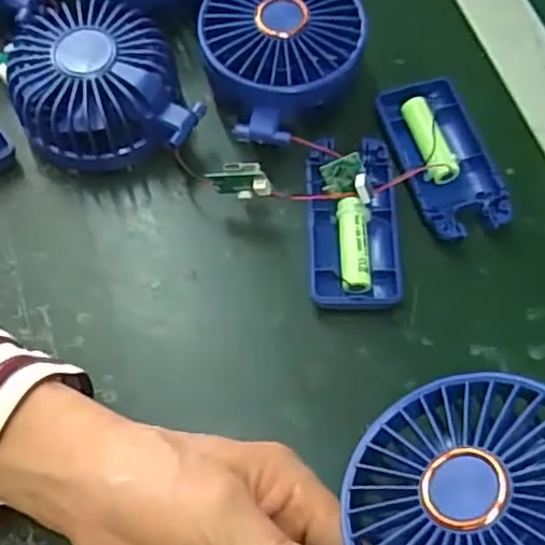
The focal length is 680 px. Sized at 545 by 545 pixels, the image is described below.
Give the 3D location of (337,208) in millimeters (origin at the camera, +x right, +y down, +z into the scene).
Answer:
(33, -32, 350)

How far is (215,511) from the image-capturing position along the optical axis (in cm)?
21.6

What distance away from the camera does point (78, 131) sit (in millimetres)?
352

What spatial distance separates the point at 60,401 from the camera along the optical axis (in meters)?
0.252

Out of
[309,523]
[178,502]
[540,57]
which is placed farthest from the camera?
[540,57]

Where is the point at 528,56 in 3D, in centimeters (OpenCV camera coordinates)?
(15.1, -12.7, 41.2)

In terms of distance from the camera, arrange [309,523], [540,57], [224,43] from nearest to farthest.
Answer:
[309,523], [224,43], [540,57]

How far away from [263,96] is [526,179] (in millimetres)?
150

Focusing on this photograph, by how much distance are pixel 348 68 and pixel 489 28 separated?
0.120 metres

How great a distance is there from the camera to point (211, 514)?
21.5cm

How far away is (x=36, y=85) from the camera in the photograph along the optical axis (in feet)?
1.152

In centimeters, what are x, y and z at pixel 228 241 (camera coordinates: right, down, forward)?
(-2.3, -1.6, 36.4)

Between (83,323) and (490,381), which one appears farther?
(83,323)

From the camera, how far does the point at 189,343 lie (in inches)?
13.25

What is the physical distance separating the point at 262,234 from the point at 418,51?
15.2 centimetres

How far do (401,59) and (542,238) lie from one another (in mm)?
136

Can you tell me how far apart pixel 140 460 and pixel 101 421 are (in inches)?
1.02

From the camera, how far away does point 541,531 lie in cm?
19.4

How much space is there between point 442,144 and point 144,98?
0.518ft

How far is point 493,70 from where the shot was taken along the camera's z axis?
409mm

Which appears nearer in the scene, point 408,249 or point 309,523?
point 309,523

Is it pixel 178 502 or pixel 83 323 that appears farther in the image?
pixel 83 323

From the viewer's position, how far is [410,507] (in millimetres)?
215
